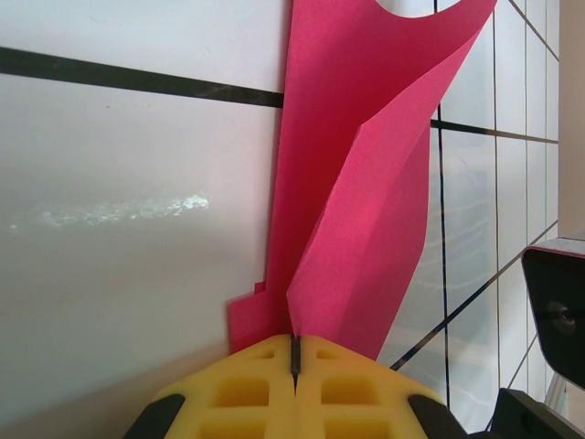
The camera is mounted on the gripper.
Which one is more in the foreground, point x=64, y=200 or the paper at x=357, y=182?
point x=64, y=200
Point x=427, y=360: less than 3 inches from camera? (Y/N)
N
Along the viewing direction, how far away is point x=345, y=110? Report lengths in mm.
116 millimeters
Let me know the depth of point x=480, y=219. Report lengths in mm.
225 millimeters
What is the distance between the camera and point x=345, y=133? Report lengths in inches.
4.6 inches
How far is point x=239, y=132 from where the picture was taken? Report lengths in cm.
8.7 centimeters
